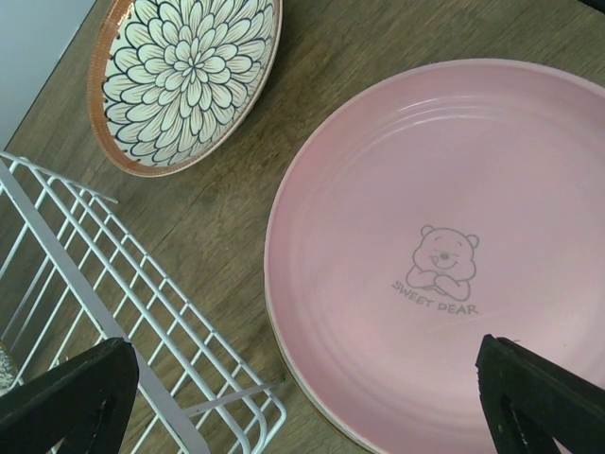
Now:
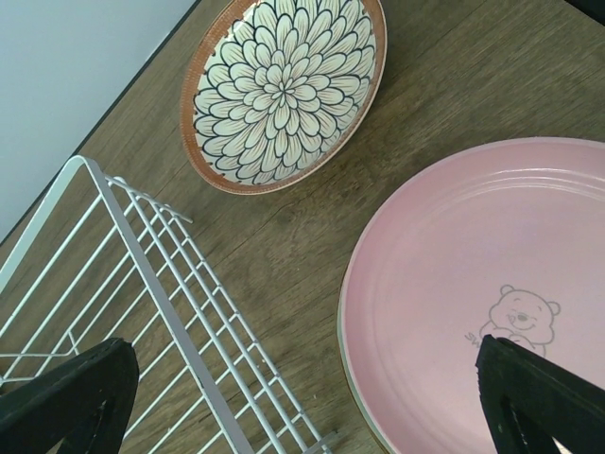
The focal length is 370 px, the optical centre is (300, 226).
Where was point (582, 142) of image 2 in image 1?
[472, 61]
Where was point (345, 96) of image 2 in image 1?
[253, 62]
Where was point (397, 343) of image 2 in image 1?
[328, 306]
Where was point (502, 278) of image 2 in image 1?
[420, 220]
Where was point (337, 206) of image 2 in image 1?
[259, 177]
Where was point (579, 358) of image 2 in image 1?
[500, 288]
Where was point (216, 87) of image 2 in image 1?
[126, 72]
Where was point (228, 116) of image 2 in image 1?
[141, 101]
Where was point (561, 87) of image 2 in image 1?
[459, 21]
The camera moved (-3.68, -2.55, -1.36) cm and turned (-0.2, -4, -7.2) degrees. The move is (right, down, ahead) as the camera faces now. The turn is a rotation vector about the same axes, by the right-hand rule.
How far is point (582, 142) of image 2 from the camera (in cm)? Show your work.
Same point in image 1: (472, 61)
Lens distortion: small
With the camera's turn undone = (472, 61) rotated by (0.2, 4, 7.2) degrees = (525, 79)
Parallax in y = 79 − 142 = -63 px
Pixels from centre = 79 − 226 = -147 px
Depth = (focal length × move down − pixels from centre × move ahead) / parallax = (370 × (-2.55) − (-147) × (-1.36)) / (-63) = (-943.5 − 199.92) / (-63) = -1143.42 / (-63) = 18.1 cm
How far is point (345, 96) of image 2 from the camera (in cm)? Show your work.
Same point in image 1: (253, 62)
Lens distortion: small
With the camera's turn undone = (253, 62) rotated by (0.2, 4, 7.2) degrees = (300, 58)
Parallax in x = 300 − 345 = -45 px
Pixels from centre = 300 − 300 = 0 px
Depth = (focal length × move right − pixels from centre × move ahead) / parallax = (370 × (-3.68) − 0 × (-1.36)) / (-45) = (-1361.6 − 0) / (-45) = -1361.6 / (-45) = 30.3 cm
